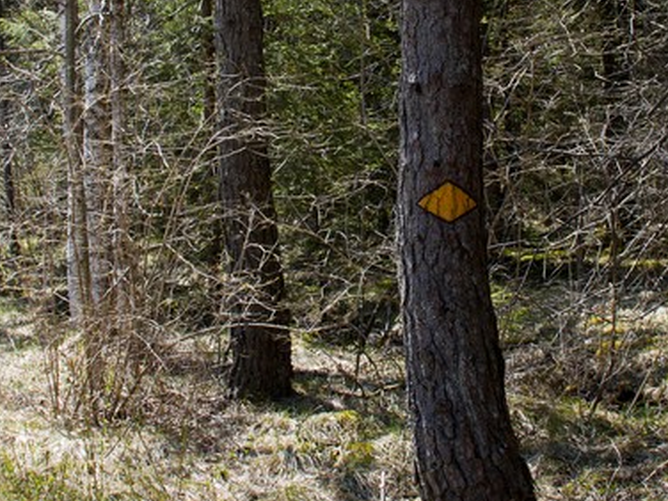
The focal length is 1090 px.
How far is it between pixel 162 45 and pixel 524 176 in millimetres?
4194

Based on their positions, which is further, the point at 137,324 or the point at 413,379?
the point at 137,324

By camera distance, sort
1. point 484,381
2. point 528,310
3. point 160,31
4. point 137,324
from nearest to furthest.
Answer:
point 484,381, point 137,324, point 528,310, point 160,31

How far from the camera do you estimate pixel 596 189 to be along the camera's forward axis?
25.6 feet

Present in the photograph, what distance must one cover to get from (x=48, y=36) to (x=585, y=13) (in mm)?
5741

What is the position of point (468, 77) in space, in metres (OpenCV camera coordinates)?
(0.66, -0.85, 5.25)

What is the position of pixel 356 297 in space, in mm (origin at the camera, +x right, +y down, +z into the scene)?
(183, 361, 8810)

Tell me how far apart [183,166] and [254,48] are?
119 centimetres

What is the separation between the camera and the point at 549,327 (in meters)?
7.93

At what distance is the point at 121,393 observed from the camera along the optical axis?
302 inches

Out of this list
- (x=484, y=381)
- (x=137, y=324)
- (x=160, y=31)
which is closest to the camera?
(x=484, y=381)

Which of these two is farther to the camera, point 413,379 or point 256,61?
point 256,61

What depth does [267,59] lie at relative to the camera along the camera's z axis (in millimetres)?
10615

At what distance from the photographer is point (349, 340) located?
37.2ft

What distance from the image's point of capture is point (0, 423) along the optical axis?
8053mm

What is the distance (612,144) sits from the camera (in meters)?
6.22

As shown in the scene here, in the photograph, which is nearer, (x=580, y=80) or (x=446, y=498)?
(x=446, y=498)

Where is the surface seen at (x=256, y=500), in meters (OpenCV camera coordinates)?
(-0.44, 1.41, 6.45)

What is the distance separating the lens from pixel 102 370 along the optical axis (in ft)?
24.9

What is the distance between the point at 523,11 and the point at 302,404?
3817mm

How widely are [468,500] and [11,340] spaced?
821 centimetres

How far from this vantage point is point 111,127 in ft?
27.8

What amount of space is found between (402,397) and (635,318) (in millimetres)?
2039
